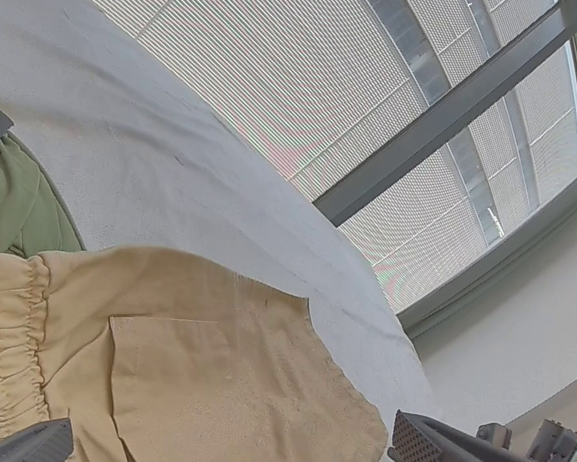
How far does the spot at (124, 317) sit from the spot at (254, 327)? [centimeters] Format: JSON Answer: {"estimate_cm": 19.5}
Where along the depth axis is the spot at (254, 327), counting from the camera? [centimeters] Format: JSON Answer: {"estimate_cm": 35.3}
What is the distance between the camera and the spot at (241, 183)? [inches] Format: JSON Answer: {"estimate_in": 29.0}
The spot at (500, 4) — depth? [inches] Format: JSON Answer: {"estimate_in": 47.8}
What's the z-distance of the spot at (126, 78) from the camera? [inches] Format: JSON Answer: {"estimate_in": 21.8}
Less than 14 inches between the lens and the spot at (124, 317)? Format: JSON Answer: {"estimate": true}
